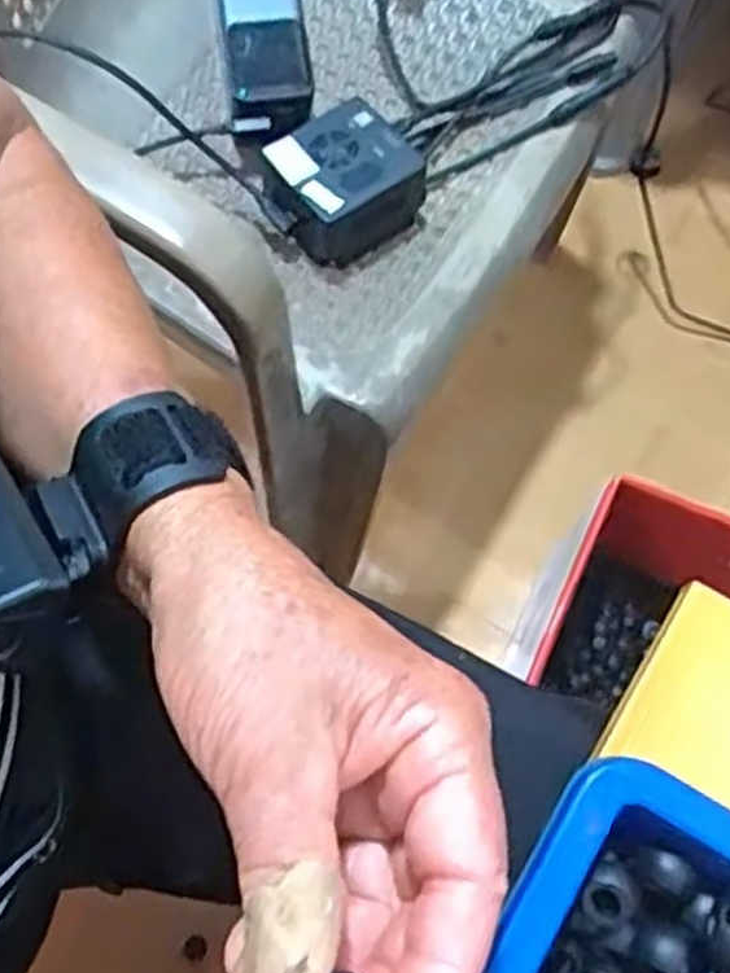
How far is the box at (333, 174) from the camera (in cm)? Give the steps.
Opposite edges: (280, 222), (414, 144)
True size ≈ 9.6 cm
Apparent size = √((414 - 280)² + (222 - 144)²) = 155 px
Focal length ≈ 1000 px
Distance from the camera = focal length × true size / apparent size = 1000 × 9.6 / 155 = 61.9 cm
